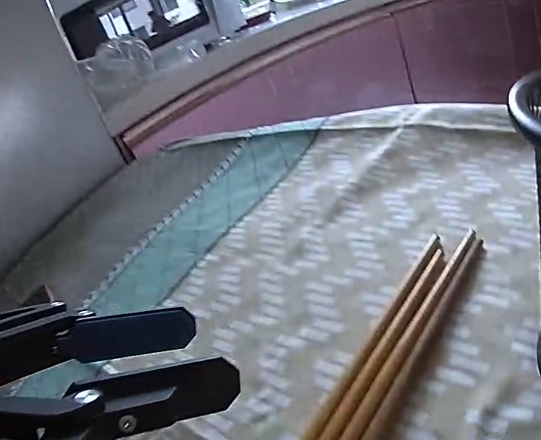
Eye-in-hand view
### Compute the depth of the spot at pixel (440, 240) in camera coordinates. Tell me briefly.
Around 218 millimeters.

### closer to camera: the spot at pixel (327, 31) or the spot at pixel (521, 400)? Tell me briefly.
I'd say the spot at pixel (521, 400).

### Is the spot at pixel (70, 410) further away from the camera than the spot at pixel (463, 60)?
nope

